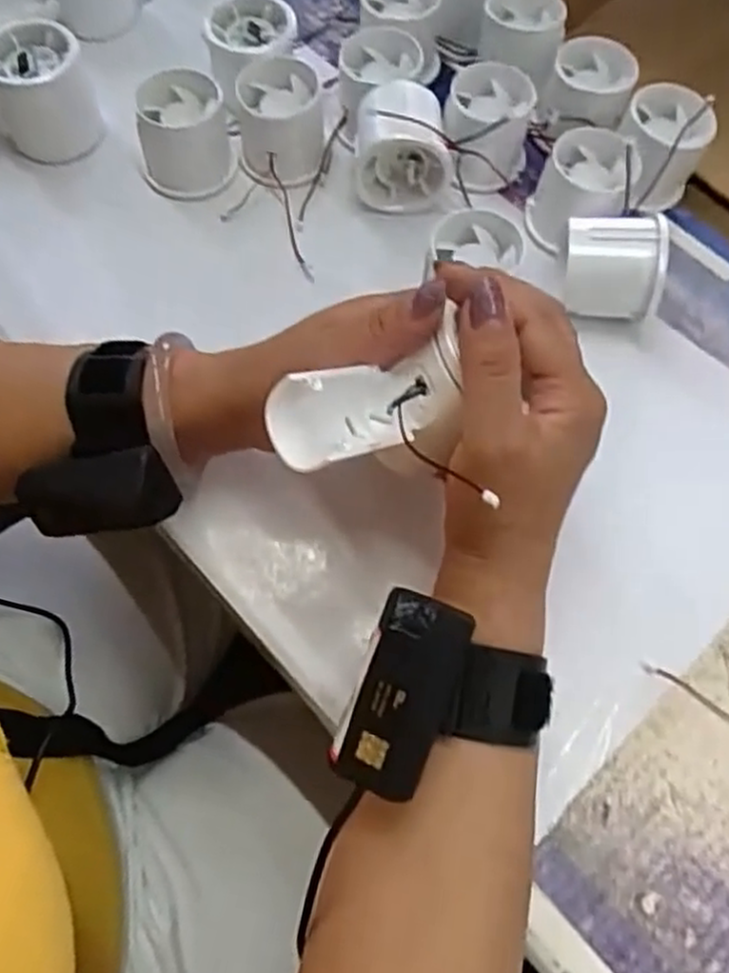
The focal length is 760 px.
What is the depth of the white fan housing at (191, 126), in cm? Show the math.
Endpoints: (186, 67), (186, 199)
Physical size ≈ 8.0 cm
Size in pixels = 199 - 67 = 132 px
Distance from the camera = focal length * physical size / size in pixels = 760 * 8.0 / 132 = 46.1 cm
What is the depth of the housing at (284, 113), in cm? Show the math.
Endpoints: (276, 56), (289, 187)
Physical size ≈ 7.9 cm
Size in pixels = sqrt((289 - 276)^2 + (187 - 56)^2) = 132 px
Distance from the camera = focal length * physical size / size in pixels = 760 * 7.9 / 132 = 45.5 cm
